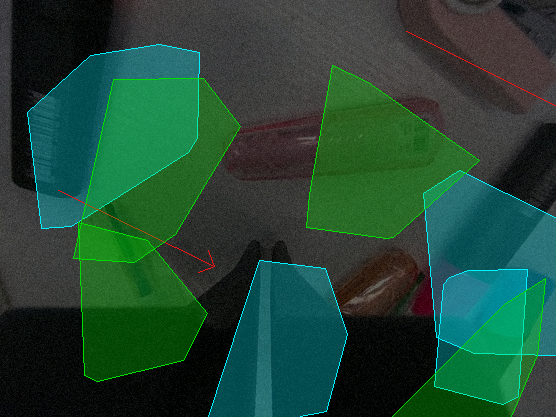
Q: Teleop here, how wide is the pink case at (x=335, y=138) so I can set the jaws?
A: Edge to edge, the pink case at (x=335, y=138) spans 24mm.
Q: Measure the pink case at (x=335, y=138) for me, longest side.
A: Judging from the image, the pink case at (x=335, y=138) is about 85mm long.
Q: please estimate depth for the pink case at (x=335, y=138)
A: Looking through the camera, the pink case at (x=335, y=138) is about 126mm away.
